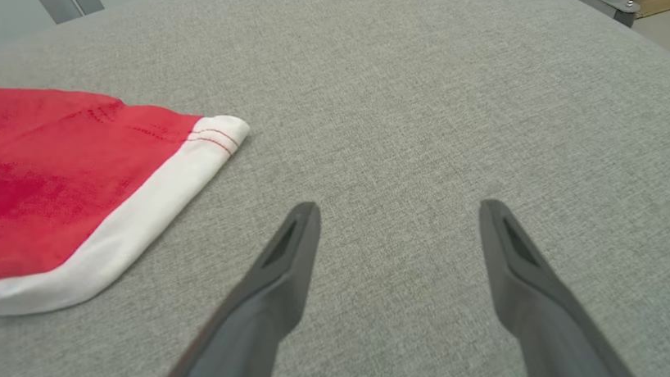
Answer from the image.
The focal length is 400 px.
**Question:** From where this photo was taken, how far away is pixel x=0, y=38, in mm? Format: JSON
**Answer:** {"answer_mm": 590}

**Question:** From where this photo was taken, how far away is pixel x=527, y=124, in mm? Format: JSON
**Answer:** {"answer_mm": 184}

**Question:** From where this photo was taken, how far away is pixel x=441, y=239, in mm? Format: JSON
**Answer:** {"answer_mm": 155}

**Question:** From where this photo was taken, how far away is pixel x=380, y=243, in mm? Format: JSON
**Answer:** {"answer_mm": 158}

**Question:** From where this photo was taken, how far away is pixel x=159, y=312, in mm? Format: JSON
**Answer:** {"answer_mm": 155}

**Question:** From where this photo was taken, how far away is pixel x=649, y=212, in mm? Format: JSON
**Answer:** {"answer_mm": 150}

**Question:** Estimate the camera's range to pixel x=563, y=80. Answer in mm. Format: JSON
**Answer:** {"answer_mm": 201}

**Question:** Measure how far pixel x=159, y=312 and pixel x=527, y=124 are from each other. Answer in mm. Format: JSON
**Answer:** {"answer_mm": 175}

